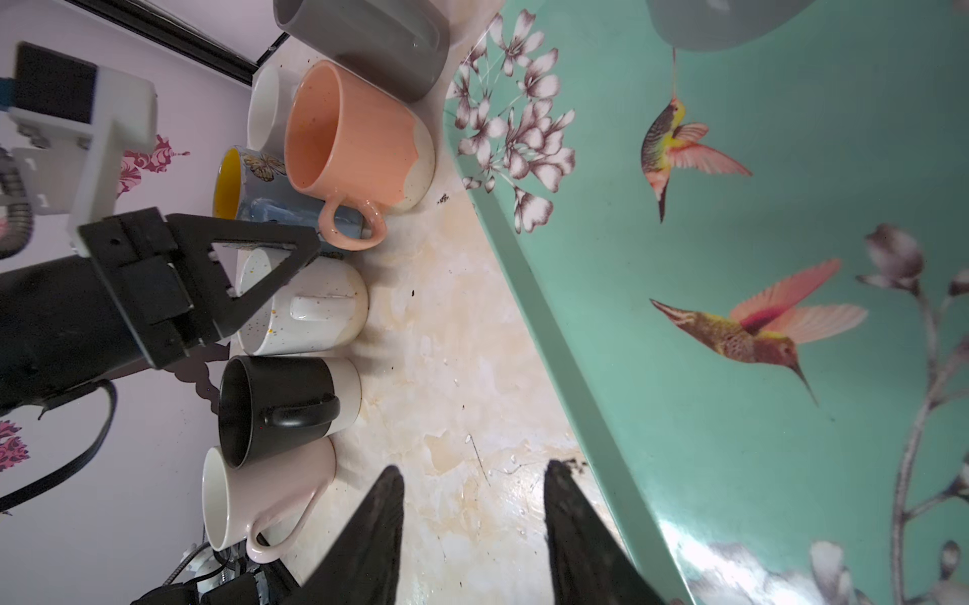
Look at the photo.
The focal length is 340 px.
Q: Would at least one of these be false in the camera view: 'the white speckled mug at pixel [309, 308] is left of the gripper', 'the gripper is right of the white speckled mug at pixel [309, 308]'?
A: no
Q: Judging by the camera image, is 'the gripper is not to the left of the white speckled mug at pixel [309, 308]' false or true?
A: true
